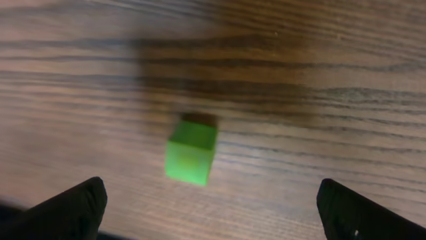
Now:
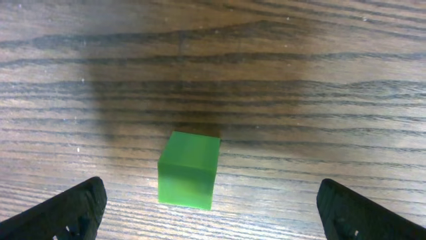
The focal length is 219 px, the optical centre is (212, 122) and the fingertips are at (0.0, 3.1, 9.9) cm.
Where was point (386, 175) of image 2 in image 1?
[360, 170]
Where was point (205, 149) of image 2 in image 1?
[204, 136]
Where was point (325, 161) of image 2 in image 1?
[307, 154]
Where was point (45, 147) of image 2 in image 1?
[77, 127]
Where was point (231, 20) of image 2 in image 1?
[230, 33]
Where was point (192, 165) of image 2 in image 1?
[193, 149]
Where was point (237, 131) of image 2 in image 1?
[233, 123]
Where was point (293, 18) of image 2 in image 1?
[280, 33]
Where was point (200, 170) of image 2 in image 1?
[199, 152]
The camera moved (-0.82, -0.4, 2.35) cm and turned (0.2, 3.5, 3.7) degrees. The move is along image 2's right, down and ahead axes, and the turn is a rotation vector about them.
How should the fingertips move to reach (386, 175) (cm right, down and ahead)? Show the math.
In image 1: (360, 170)
Lens distortion: small
With the camera's turn undone = (360, 170) rotated by (-0.2, -3.5, -3.7) degrees = (344, 160)
Parallax in x = 344 - 386 = -42 px
Pixels from centre = 344 - 212 = 132 px
Depth = (focal length · move right - pixels from centre · move ahead) / parallax = (219 · (-0.82) - 132 · 2.35) / (-42) = (-179.58 - 310.2) / (-42) = -489.78 / (-42) = 11.7 cm
Right of the camera = (x - centre x) · depth / focal length = (386 - 212) · 11.7 / 219 = 9.3 cm
Down from the camera = (y - centre y) · depth / focal length = (175 - 122) · 11.7 / 219 = 2.8 cm
Offset = (right, down, depth) - fingertips = (9.3, 2.8, 11.7) - (0.0, 3.1, 9.9) = (9.3, -0.3, 1.8) cm
Would closing now pinch that exact spot? no
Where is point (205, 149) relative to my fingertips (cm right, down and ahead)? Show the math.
In image 1: (204, 136)
Lens distortion: small
With the camera's turn undone = (204, 136) rotated by (-0.2, -3.5, -3.7) degrees = (192, 138)
Parallax in x = 192 - 205 = -13 px
Pixels from centre = 192 - 212 = -20 px
Depth = (focal length · move right - pixels from centre · move ahead) / parallax = (219 · (-0.82) - (-20) · 2.35) / (-13) = (-179.58 - (-47)) / (-13) = -132.58 / (-13) = 10.2 cm
Right of the camera = (x - centre x) · depth / focal length = (205 - 212) · 10.2 / 219 = -0.3 cm
Down from the camera = (y - centre y) · depth / focal length = (149 - 122) · 10.2 / 219 = 1.3 cm
Offset = (right, down, depth) - fingertips = (-0.3, 1.3, 10.2) - (0.0, 3.1, 9.9) = (-0.3, -1.8, 0.3) cm
Would closing now pinch that exact spot? maybe
